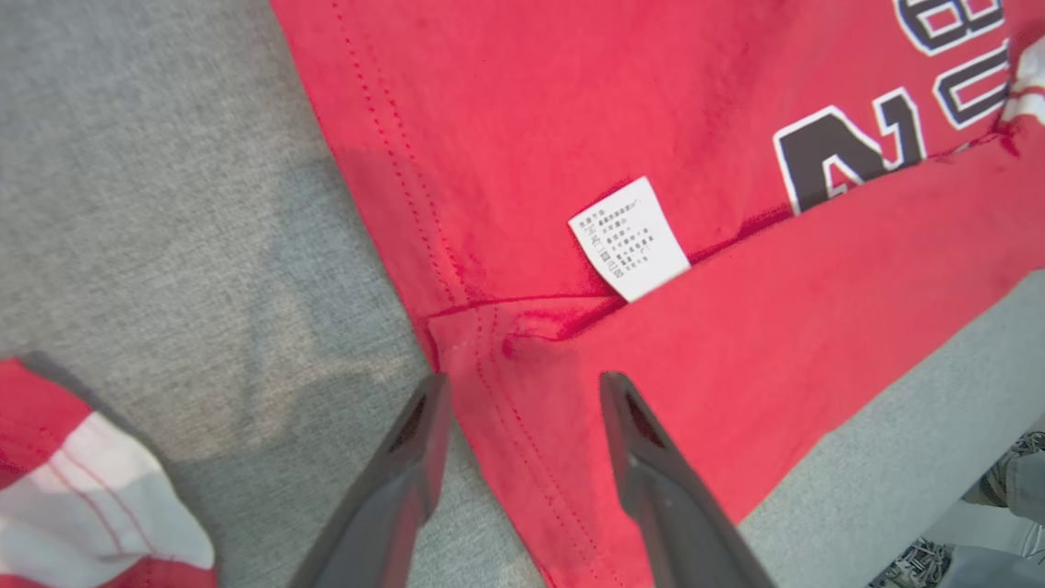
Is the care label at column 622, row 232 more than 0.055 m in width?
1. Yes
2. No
2
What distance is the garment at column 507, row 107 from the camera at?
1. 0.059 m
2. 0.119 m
2
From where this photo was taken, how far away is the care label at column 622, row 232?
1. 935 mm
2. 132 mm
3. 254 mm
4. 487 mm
2
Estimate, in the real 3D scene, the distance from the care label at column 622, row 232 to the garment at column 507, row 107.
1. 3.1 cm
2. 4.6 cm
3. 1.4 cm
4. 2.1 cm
2
